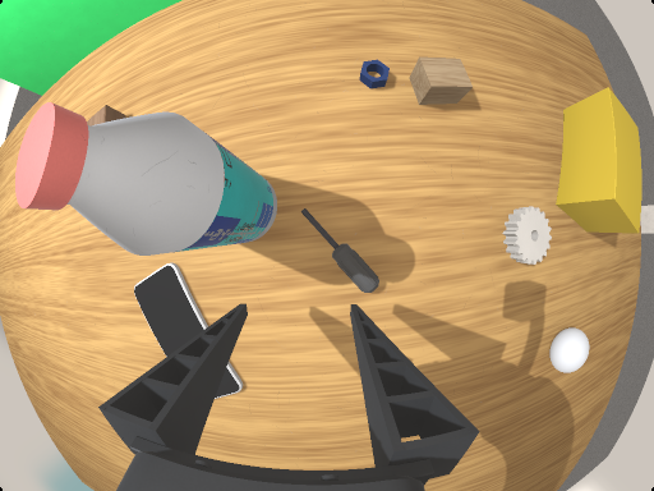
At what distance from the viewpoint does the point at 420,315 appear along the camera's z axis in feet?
0.719

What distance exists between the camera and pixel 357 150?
0.698 feet

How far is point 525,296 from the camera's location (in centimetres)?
21.5

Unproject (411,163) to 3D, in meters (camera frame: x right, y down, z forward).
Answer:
(0.077, -0.075, 0.212)

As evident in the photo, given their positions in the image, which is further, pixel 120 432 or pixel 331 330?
pixel 331 330

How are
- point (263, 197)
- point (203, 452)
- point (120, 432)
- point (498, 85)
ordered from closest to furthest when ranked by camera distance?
point (120, 432) < point (263, 197) < point (498, 85) < point (203, 452)

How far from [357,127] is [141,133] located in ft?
0.613

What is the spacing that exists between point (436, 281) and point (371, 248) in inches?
2.75

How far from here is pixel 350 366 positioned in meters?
0.223

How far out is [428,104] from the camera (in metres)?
0.207

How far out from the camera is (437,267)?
0.216 m

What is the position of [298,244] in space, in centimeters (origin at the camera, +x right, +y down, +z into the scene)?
(-2.5, -0.1, 21.8)

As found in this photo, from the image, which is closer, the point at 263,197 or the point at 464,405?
the point at 263,197

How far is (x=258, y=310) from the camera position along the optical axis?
0.222 metres

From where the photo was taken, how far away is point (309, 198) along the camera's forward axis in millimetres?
216

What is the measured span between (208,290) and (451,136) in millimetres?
279

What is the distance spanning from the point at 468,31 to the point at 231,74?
290 millimetres
